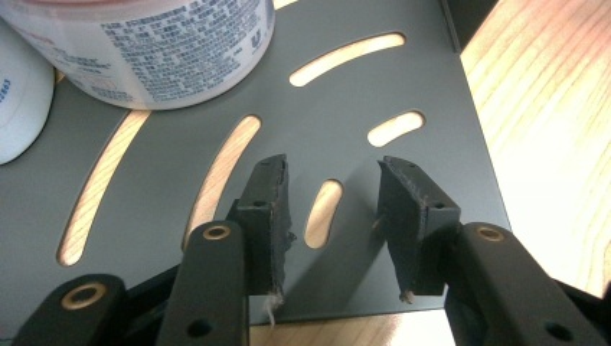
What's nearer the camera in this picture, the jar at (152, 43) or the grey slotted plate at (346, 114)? the jar
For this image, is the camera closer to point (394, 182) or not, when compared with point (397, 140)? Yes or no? yes
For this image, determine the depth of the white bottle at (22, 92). 0.106 metres
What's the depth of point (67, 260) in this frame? 0.101 metres
